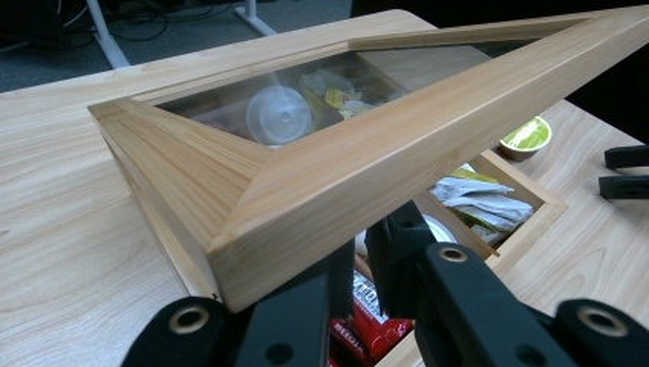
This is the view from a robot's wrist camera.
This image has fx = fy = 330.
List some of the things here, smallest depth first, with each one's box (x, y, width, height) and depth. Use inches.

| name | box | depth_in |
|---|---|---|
| red snack packet | [349, 271, 64, 91] | 6.1 |
| red snack packet | [329, 320, 44, 47] | 6.5 |
| yellow packet | [450, 168, 49, 16] | 9.3 |
| green lime half | [501, 116, 50, 35] | 15.0 |

